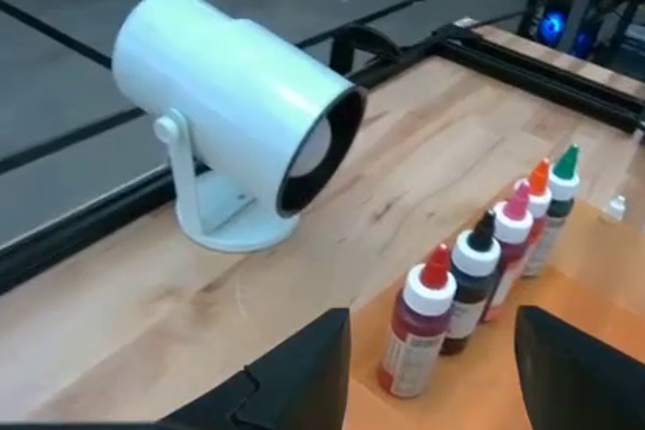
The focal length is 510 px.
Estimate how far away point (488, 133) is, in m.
0.606
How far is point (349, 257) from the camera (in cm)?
42.4
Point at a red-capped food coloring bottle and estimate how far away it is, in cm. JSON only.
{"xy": [424, 304], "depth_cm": 27.5}
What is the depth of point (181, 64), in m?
0.328
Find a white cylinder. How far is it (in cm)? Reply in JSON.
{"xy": [202, 64], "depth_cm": 32.6}
